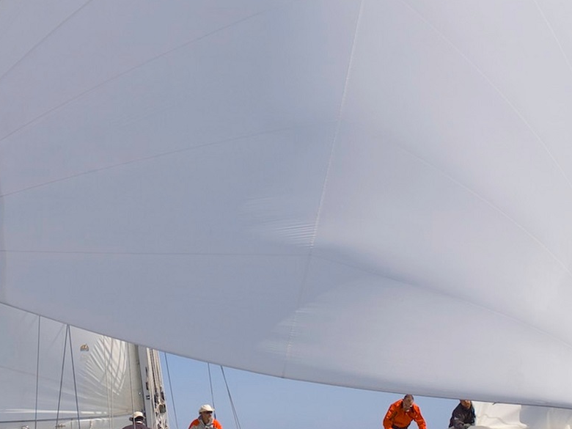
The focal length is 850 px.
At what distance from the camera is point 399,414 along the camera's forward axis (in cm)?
1324

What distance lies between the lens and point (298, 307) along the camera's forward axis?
7.13 m

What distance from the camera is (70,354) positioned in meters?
12.0

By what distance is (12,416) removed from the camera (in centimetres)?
1184

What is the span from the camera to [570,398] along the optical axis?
7887 millimetres

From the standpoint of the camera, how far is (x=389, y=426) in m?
13.2
